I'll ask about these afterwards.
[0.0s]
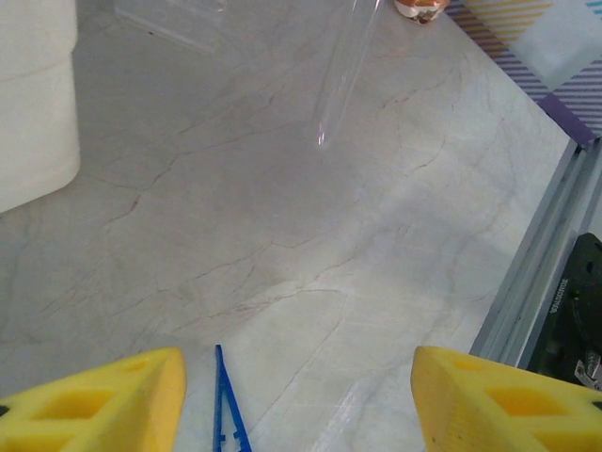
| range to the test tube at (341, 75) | 34.0cm |
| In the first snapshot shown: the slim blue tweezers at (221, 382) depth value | 20.2cm |
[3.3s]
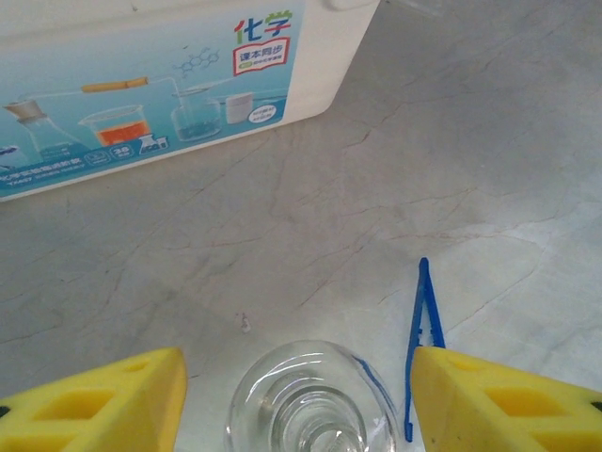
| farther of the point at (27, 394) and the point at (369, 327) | The point at (369, 327) |
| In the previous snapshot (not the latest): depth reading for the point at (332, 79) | 33.4cm |
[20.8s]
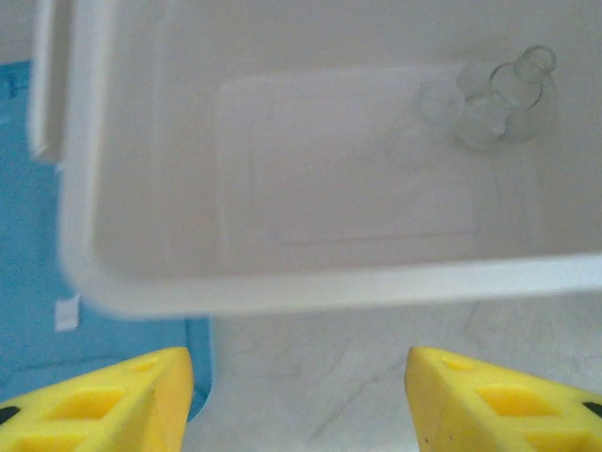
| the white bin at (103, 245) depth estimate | 15.6cm |
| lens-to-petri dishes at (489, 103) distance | 29.6cm |
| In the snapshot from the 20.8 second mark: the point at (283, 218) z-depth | 32.0cm |
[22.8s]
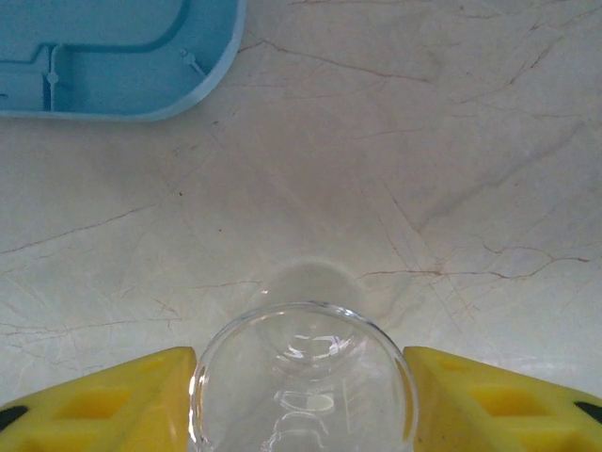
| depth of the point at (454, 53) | 12.5cm |
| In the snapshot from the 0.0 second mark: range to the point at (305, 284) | 24.5cm |
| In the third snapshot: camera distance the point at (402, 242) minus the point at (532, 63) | 5.9cm |
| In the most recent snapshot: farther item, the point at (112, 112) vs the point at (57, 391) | The point at (112, 112) |
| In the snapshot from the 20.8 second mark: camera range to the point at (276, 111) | 33.8cm |
